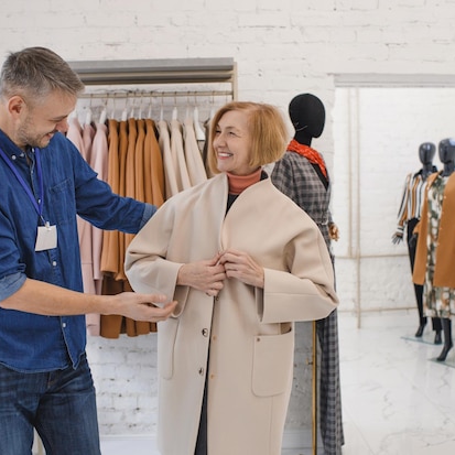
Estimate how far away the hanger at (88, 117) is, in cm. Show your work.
Edge pixels: (87, 106), (84, 126)
Physical size ≈ 10.7 cm
Apparent size = √((87 − 84)² + (126 − 106)²) = 20 px
Focal length ≈ 560 px
Depth = focal length × physical size / apparent size = 560 × 10.7 / 20 = 299.6 cm
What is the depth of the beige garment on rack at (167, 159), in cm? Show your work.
Edge pixels: (163, 120), (173, 195)
Physical size ≈ 37.9 cm
Apparent size = √((173 − 163)² + (195 − 120)²) = 76 px
Depth = focal length × physical size / apparent size = 560 × 37.9 / 76 = 279.3 cm
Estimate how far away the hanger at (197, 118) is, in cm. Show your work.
Edge pixels: (195, 100), (203, 140)
Physical size ≈ 20.7 cm
Apparent size = √((203 − 195)² + (140 − 100)²) = 41 px
Depth = focal length × physical size / apparent size = 560 × 20.7 / 41 = 282.7 cm
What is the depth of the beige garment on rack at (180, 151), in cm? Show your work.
Edge pixels: (172, 119), (184, 189)
Physical size ≈ 35.5 cm
Apparent size = √((184 − 172)² + (189 − 119)²) = 71 px
Depth = focal length × physical size / apparent size = 560 × 35.5 / 71 = 280.0 cm
